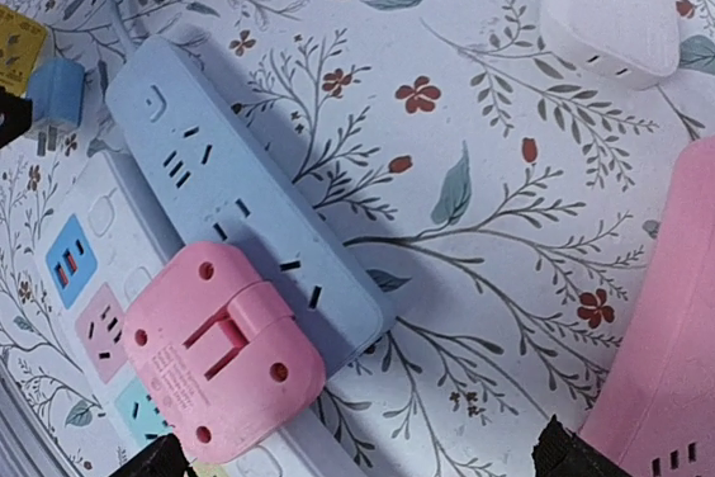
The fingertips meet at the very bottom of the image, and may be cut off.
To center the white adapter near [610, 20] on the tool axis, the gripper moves 0.085 metres to the right and 0.105 metres up.
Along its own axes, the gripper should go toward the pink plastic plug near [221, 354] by 0.044 metres to the left and 0.001 metres up.
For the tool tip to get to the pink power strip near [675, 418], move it 0.089 metres to the right, 0.002 metres up and 0.000 metres back.
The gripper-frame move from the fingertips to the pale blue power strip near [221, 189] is 0.051 metres to the left, 0.039 metres up and 0.085 metres forward.
